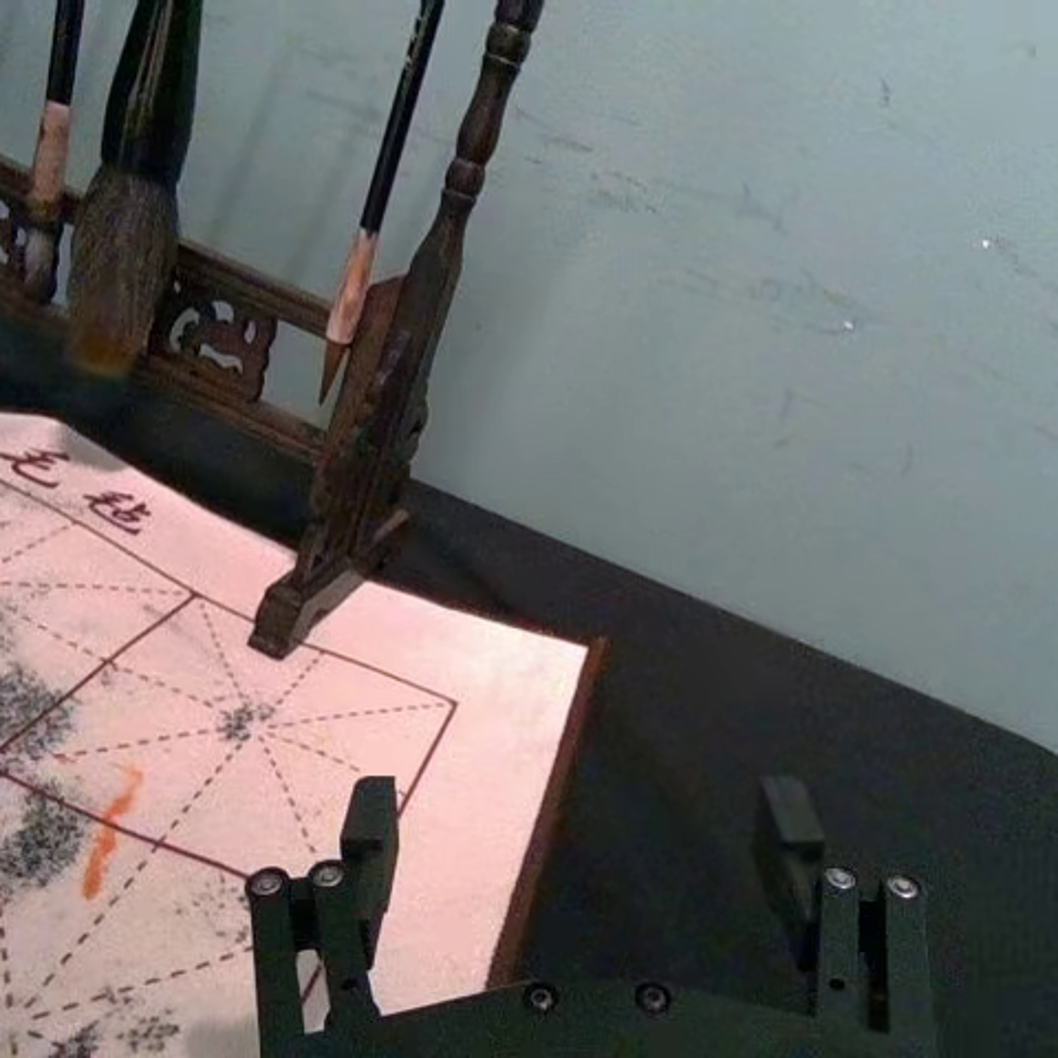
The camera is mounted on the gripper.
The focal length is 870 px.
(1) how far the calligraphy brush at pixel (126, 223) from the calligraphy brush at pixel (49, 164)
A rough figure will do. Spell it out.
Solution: five centimetres
